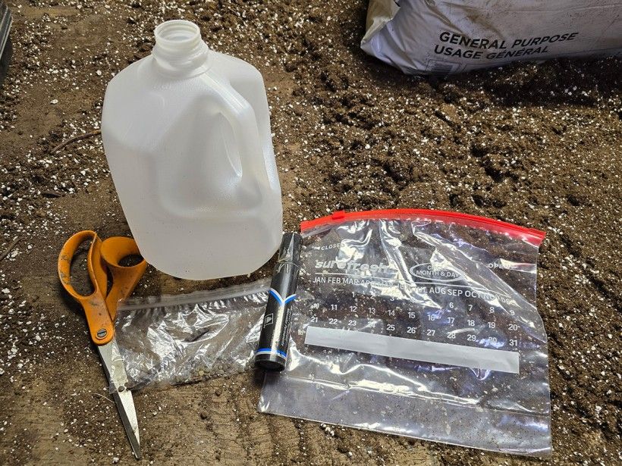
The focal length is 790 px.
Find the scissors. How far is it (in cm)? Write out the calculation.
Pixel: (106, 310)
Edge pixels: (92, 233), (136, 458)
Size in pixels = sqrt((136 - 92)**2 + (458 - 233)**2) = 229 px
Real size ~ 21.8 cm
Distance from the camera = focal length * real size / size in pixels = 790 * 21.8 / 229 = 75.2 cm
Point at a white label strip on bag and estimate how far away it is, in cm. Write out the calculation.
Pixel: (413, 348)
Edge pixels: (307, 335), (518, 364)
Size in pixels = sqrt((518 - 307)**2 + (364 - 335)**2) = 213 px
Real size ~ 19.6 cm
Distance from the camera = focal length * real size / size in pixels = 790 * 19.6 / 213 = 72.7 cm
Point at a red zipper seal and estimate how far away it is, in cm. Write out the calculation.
Pixel: (432, 215)
Edge pixels: (303, 222), (544, 233)
Size in pixels = sqrt((544 - 303)**2 + (233 - 222)**2) = 241 px
Real size ~ 24.4 cm
Distance from the camera = focal length * real size / size in pixels = 790 * 24.4 / 241 = 80.0 cm
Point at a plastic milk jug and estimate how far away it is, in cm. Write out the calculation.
Pixel: (193, 157)
Edge pixels: (163, 23), (222, 275)
Size in pixels = sqrt((222 - 163)**2 + (275 - 23)**2) = 259 px
Real size ~ 22.7 cm
Distance from the camera = focal length * real size / size in pixels = 790 * 22.7 / 259 = 69.2 cm
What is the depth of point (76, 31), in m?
0.959
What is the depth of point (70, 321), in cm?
74.6
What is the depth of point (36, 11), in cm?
97.6
